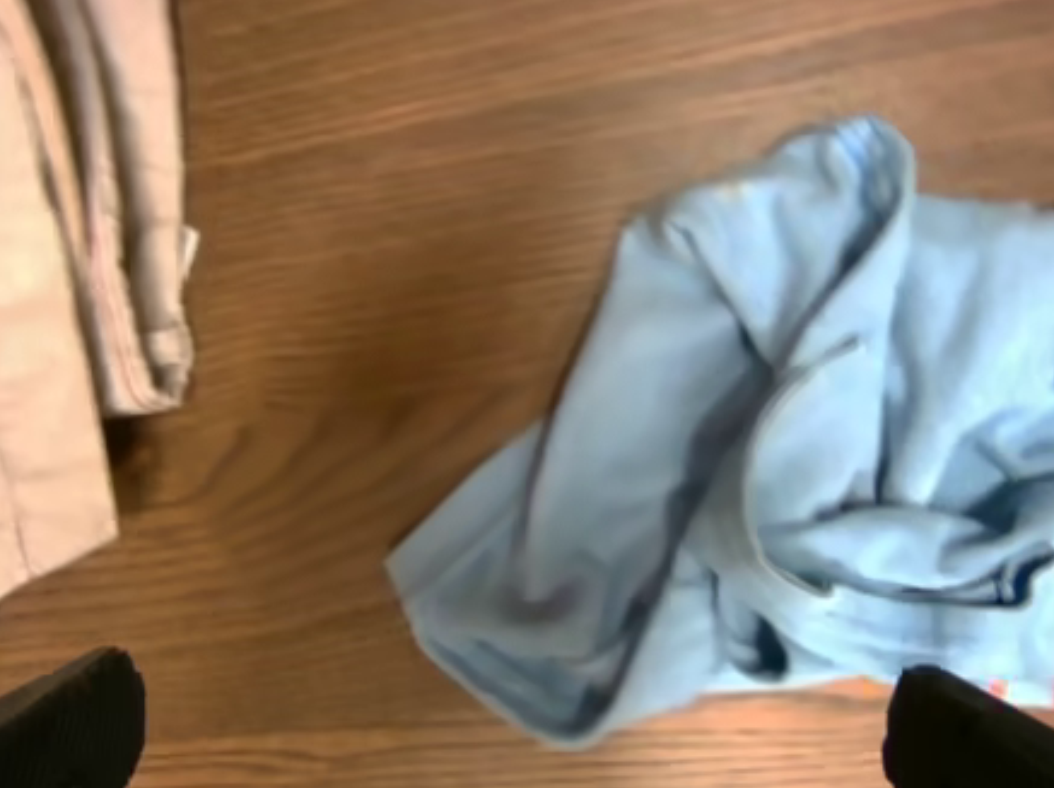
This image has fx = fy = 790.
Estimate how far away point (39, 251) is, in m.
0.23
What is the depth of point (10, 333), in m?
0.23
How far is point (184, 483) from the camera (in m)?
0.29
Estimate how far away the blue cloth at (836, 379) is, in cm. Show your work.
Actual size ≈ 16.8 cm
Endpoints: (826, 127), (849, 676)
Size in pixels = √((849 − 826)² + (676 − 127)²) = 549 px
Distance = focal length × actual size / size in pixels = 790 × 16.8 / 549 = 24.2 cm
